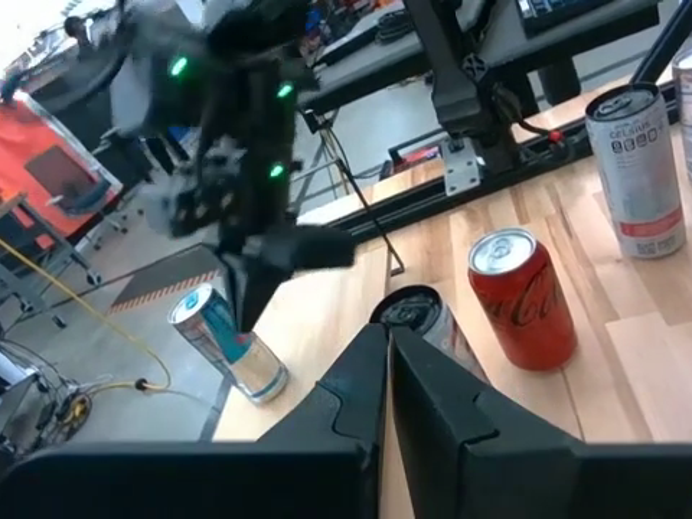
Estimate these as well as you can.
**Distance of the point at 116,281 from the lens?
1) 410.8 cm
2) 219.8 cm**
1)

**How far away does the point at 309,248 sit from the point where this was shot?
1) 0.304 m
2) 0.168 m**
1)

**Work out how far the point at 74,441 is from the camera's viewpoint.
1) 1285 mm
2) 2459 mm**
2)

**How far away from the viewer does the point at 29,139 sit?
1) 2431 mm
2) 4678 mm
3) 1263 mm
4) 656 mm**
2)

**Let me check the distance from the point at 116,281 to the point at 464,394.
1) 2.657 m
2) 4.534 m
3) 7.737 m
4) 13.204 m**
2)

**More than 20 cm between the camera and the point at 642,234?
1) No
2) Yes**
2)

